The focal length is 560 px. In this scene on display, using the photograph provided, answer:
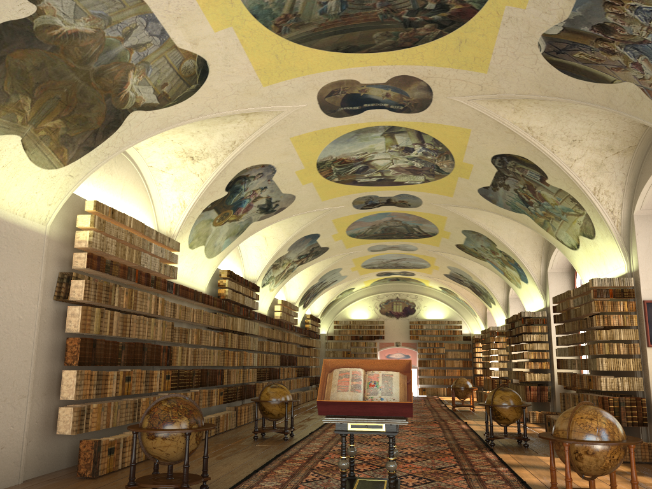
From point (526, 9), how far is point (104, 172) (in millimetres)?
8537

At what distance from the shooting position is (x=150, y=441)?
7.95 m

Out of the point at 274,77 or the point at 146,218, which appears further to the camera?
the point at 146,218

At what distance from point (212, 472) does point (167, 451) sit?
2.36 meters

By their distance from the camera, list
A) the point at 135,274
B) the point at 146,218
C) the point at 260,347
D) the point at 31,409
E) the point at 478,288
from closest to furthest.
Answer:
the point at 31,409, the point at 135,274, the point at 146,218, the point at 260,347, the point at 478,288

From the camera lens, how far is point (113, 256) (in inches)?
428

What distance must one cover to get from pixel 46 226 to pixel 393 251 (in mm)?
20363

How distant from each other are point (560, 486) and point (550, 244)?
12.1 metres

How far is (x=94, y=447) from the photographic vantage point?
9350 millimetres

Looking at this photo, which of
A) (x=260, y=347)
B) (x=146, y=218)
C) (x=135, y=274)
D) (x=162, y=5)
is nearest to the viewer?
(x=162, y=5)

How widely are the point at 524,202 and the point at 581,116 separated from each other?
4.56 m

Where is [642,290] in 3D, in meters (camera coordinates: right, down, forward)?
(6.87, 0.74, 12.25)

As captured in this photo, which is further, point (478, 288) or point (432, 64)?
point (478, 288)

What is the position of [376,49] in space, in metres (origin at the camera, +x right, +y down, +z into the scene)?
(0.92, -3.72, 10.21)

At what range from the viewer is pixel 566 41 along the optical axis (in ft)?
28.6

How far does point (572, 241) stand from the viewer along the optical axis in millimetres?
15201

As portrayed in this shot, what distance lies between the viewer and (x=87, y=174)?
397 inches

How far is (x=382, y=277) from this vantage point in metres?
36.4

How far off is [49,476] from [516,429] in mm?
13194

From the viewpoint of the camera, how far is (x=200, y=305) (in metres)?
16.9

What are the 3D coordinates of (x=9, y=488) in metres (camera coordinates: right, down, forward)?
(-4.83, 3.54, 8.60)

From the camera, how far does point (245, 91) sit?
10.9 metres

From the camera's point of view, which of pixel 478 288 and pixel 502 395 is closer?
pixel 502 395
